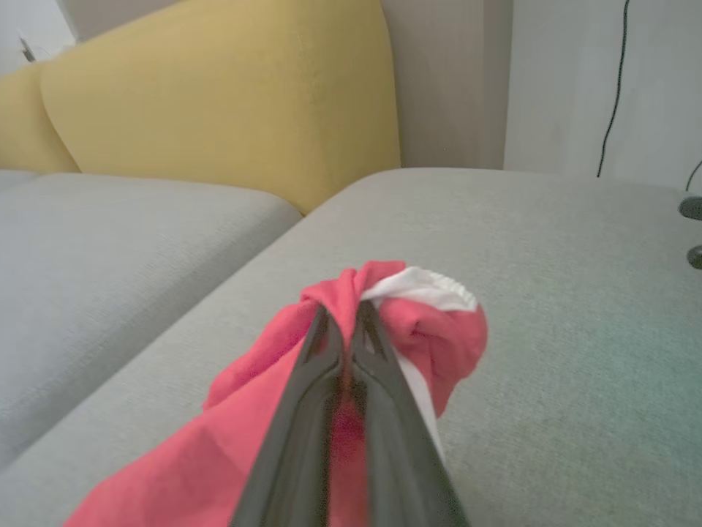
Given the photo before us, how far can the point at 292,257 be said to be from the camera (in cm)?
41.6

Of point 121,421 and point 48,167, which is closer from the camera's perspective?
point 121,421

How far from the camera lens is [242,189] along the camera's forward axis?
28.25 inches

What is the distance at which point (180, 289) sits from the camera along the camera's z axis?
499mm

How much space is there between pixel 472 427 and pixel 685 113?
0.87 m

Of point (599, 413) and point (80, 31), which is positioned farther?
point (80, 31)

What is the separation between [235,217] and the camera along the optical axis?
0.61 m

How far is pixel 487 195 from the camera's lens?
45.5 cm

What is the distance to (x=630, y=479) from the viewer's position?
0.591 ft

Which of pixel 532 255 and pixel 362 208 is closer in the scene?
pixel 532 255

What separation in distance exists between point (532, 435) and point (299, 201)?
2.011 ft

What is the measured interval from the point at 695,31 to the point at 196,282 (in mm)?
969

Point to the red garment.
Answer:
(442,329)

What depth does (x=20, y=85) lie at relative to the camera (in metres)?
1.22

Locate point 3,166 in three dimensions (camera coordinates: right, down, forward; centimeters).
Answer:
(-174.5, -49.1, 171.2)

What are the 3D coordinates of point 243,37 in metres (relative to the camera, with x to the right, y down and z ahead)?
(-0.181, -0.380, 0.606)

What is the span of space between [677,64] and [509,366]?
81.1 centimetres

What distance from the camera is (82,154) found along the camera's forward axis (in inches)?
46.91
